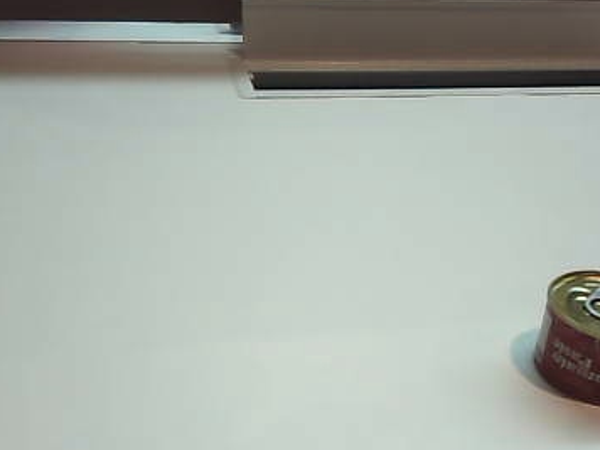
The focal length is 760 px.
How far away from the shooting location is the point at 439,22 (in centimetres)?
77.7

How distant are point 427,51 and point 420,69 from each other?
0.039 metres

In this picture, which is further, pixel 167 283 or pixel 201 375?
pixel 167 283

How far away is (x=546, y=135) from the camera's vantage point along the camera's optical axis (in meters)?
0.621

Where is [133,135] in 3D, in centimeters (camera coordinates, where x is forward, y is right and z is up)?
(59.0, -12.5, 6.7)

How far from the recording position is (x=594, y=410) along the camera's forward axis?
332 mm

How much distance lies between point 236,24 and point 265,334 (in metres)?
0.492

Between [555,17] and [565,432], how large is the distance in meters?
0.579

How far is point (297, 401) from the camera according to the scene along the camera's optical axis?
1.088 ft

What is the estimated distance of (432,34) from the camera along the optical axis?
78.2 cm

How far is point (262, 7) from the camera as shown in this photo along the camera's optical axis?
75.5cm

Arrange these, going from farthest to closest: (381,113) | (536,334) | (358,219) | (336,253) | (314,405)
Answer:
(381,113) > (358,219) > (336,253) > (536,334) > (314,405)

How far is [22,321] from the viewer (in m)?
0.378

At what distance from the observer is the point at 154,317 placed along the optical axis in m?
0.384

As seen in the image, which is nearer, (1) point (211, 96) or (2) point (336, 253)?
(2) point (336, 253)

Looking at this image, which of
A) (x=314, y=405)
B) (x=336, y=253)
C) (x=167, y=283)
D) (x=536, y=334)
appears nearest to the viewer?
(x=314, y=405)

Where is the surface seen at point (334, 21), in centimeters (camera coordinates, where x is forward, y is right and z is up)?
(76.5, 3.4, 19.8)

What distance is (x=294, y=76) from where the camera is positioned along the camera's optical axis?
2.393 feet

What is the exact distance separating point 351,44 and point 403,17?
57 millimetres

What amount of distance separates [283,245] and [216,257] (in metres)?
0.041

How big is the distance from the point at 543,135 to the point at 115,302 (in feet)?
1.265

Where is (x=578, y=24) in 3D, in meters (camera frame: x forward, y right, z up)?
(0.801, 0.286, 0.205)

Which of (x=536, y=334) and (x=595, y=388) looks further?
(x=536, y=334)
